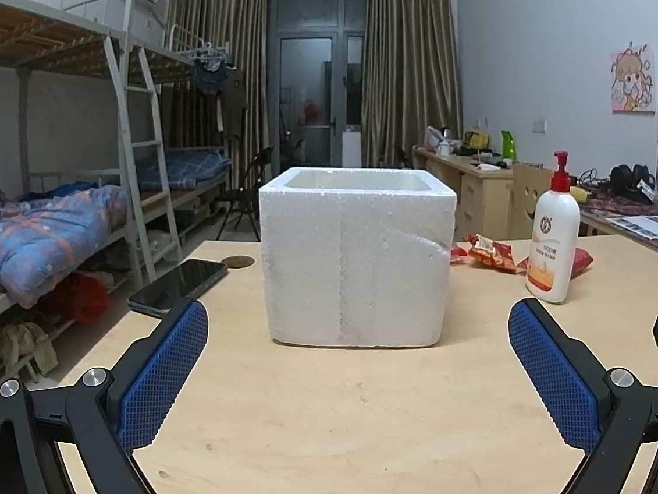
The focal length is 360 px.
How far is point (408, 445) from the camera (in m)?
0.209
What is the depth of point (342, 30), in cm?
365.7
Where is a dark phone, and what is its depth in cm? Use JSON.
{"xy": [191, 277], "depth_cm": 45.3}
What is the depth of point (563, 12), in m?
1.636
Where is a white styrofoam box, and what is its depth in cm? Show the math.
Position in the image: (356, 246)
Endpoints: (263, 256), (448, 259)
Apparent span = √((448 - 263)² + (259 - 256)²) = 185 px
Real span ≈ 16.8 cm
Distance = focal length · real span / apparent span = 360 · 16.8 / 185 = 32.7 cm
